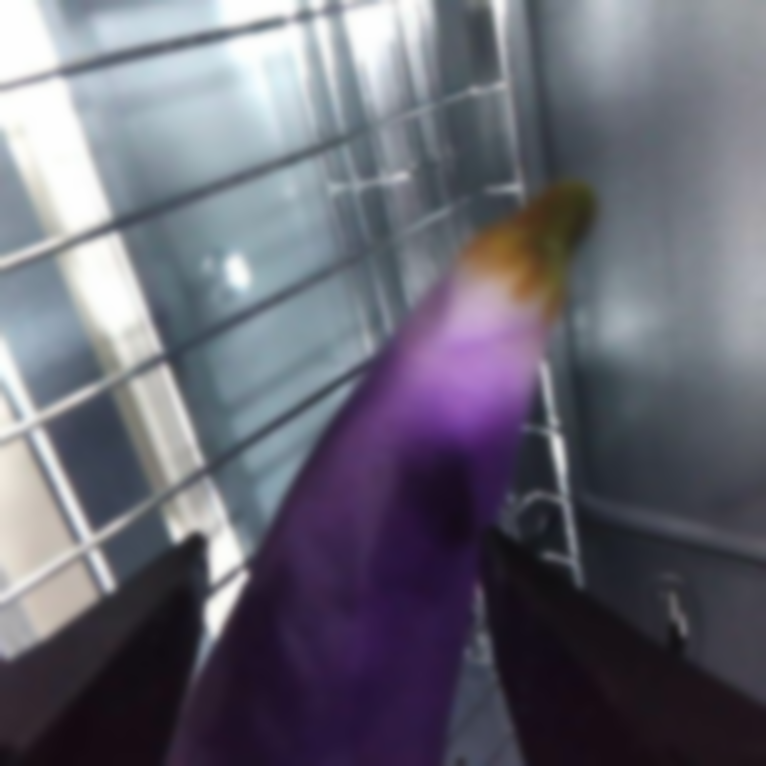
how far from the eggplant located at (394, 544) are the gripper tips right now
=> 1.2 centimetres
